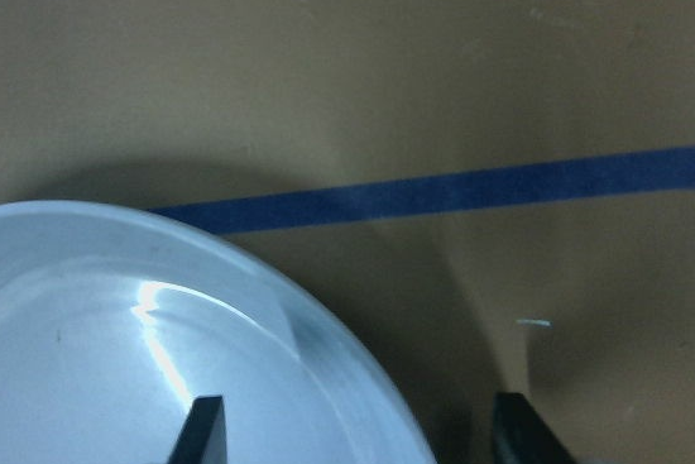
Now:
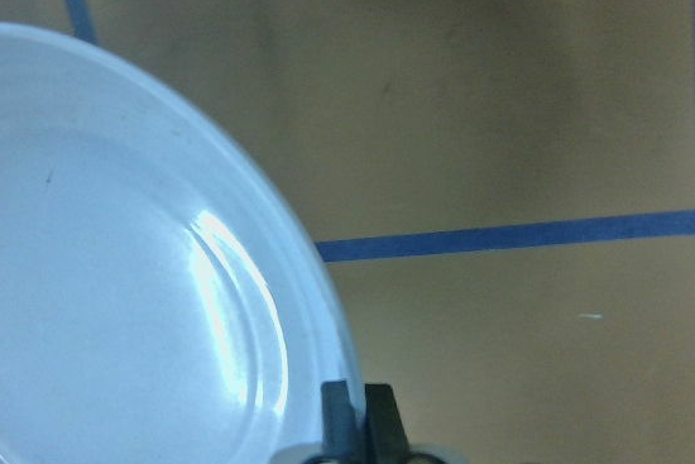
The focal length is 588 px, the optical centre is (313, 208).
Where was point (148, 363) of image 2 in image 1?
out of view
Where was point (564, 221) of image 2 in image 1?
[489, 171]
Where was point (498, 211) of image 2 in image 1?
[388, 156]
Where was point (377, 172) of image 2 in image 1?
[206, 99]
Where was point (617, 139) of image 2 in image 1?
[568, 30]
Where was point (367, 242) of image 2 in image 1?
[199, 208]
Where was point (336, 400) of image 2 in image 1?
on the gripper
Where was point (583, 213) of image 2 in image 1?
[518, 155]
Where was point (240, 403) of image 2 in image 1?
out of view
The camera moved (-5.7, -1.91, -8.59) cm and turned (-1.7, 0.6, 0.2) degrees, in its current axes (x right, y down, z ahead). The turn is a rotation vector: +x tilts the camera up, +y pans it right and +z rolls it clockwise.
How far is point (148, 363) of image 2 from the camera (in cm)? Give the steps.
In image 1: out of view, so can't triangulate
Estimated depth: about 18.8 cm
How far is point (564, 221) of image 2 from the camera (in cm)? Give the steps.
In image 1: (489, 171)
Lens distortion: small
Corrected for the turn = (489, 171) rotated by (1.7, -0.6, -0.2) degrees = (483, 153)
Disparity in x = 483 - 564 = -81 px
Pixels from centre = 483 - 313 = 170 px
Depth = (focal length * move right - pixels from centre * move ahead) / disparity = (588 * (-5.7) - 170 * (-8.59)) / (-81) = (-3351.6 - (-1460.3)) / (-81) = -1891.3 / (-81) = 23.3 cm
